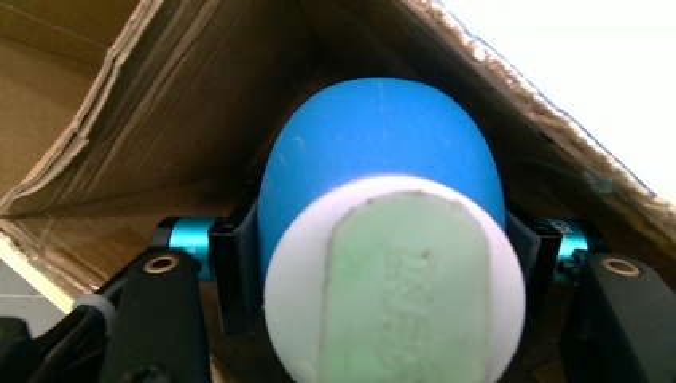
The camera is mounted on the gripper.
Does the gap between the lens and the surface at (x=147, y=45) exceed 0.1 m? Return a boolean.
False

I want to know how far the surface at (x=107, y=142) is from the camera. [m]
The surface at (x=107, y=142) lies at roughly 0.09 m from the camera.

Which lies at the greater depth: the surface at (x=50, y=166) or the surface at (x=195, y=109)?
Of the surface at (x=50, y=166) and the surface at (x=195, y=109), the one with the larger depth is the surface at (x=195, y=109).

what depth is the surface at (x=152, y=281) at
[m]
The surface at (x=152, y=281) appears at a camera distance of 0.07 m.

